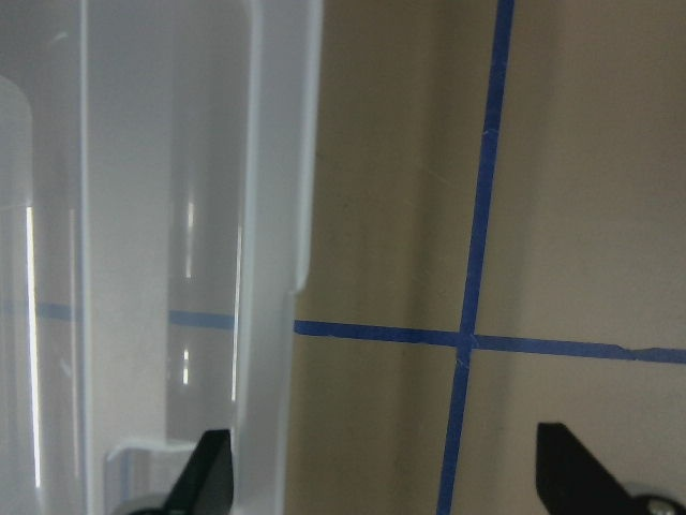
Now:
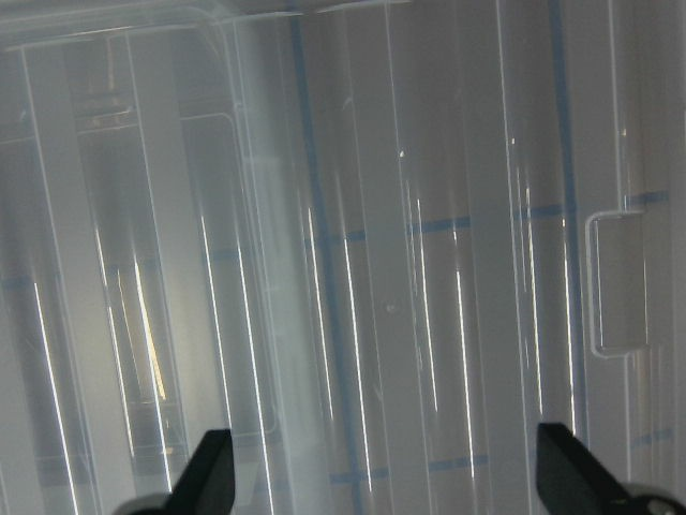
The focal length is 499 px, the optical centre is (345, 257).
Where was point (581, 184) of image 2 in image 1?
[487, 311]
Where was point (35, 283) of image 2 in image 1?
out of view
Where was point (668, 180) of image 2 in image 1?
[608, 331]
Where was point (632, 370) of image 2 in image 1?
out of view
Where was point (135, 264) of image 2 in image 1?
out of view
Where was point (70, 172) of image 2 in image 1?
out of view
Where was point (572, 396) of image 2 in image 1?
out of view
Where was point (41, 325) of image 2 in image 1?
out of view
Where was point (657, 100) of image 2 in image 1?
[619, 218]
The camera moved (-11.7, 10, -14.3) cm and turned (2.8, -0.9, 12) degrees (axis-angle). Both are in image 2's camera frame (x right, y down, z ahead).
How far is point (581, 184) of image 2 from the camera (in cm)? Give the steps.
Same point in image 1: (487, 311)
Lens distortion: small
Corrected for the turn = (487, 311) rotated by (-2.8, 0.9, -12) degrees = (507, 304)
Parallax in y = 304 - 184 = 120 px
Pixels from centre = 304 - 257 = 47 px
Depth = (focal length · move down - pixels from centre · move ahead) / parallax = (499 · 10 - 47 · (-14.3)) / 120 = (4990 - (-672.1)) / 120 = 5662.1 / 120 = 47.2 cm
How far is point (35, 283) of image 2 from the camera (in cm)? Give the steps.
Same point in image 1: out of view, so can't triangulate
Depth ≈ 46.9 cm
